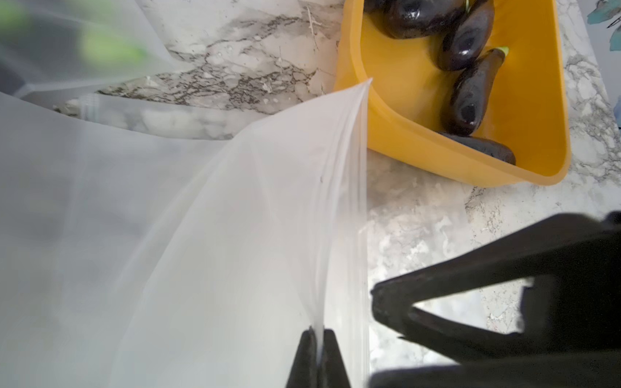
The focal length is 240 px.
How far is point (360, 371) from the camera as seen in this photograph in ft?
0.655

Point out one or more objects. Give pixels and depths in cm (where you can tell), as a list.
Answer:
- yellow tray (451, 156): 20.3 cm
- zip-top bag (223, 243)

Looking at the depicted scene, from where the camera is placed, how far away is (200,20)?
21.4cm

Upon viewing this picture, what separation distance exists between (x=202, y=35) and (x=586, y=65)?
653 mm

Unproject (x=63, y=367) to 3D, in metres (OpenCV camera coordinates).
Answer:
(-0.145, 0.095, 0.141)

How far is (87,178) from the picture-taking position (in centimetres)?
16.4

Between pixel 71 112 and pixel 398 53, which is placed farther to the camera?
pixel 398 53

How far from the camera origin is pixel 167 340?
0.518 ft

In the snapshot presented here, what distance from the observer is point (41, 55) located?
16.9 centimetres

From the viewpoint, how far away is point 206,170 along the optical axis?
190 millimetres

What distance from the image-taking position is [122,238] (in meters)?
0.163

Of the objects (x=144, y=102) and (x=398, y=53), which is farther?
(x=398, y=53)

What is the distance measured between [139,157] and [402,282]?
0.614ft

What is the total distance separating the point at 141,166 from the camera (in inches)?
6.93

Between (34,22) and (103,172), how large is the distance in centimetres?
10.8

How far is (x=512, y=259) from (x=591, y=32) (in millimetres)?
747

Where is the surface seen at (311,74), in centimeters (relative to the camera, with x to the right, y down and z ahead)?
(0.1, -10.9, 24.1)

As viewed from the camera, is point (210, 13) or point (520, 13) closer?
point (210, 13)
